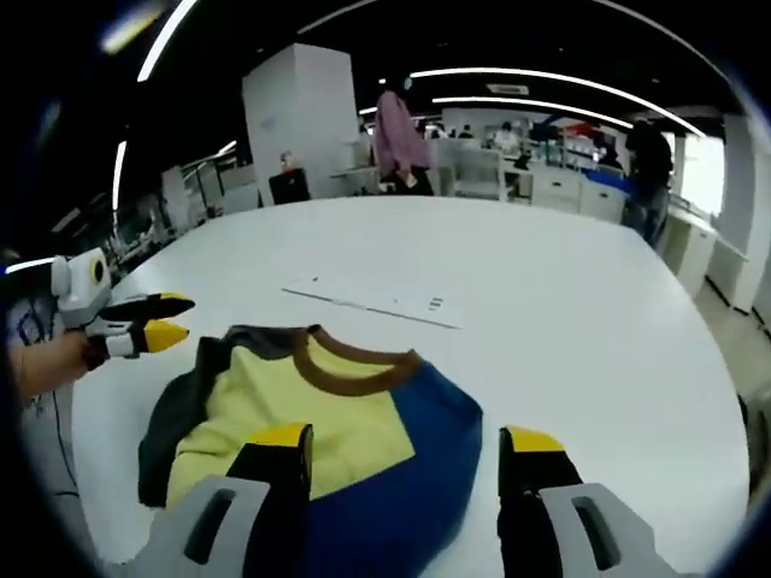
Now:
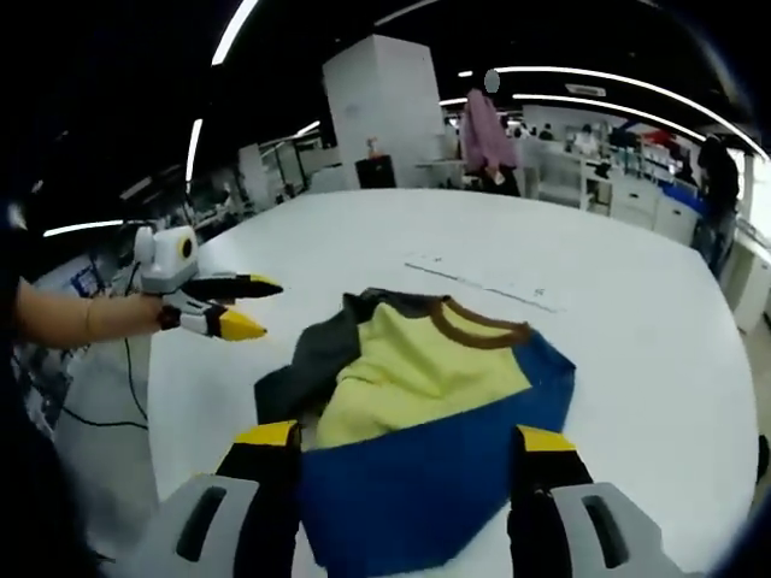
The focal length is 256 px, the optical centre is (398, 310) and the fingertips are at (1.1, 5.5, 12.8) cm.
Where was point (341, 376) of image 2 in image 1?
[178, 451]
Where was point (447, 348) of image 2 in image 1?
[309, 399]
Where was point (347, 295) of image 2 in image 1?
[204, 339]
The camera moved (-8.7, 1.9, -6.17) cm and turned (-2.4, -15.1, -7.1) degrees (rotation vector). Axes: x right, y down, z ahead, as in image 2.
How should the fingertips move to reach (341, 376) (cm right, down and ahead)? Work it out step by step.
Match in image 1: (178, 451)
Lens distortion: too large to triangulate
Depth by eye: about 21.9 cm
Right of the camera: about -5.1 cm
Down from the camera: about 5.9 cm
Offset = (right, down, depth) - fingertips = (-5.1, 5.9, 21.9) - (1.1, 5.5, 12.8) = (-6.2, 0.4, 9.1) cm
Between the fingers? no
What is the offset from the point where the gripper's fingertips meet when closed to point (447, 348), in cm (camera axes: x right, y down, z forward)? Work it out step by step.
Match in image 1: (309, 399)
Lens distortion: too large to triangulate
Depth by eye: about 28.3 cm
Right of the camera = (x - centre x) * depth / focal length = (447 - 398) * 28.3 / 256 = 5.4 cm
Down from the camera = (y - centre y) * depth / focal length = (348 - 310) * 28.3 / 256 = 4.2 cm
Offset = (right, down, depth) - fingertips = (5.4, 4.2, 28.3) - (1.1, 5.5, 12.8) = (4.3, -1.3, 15.5) cm
Between the fingers? no
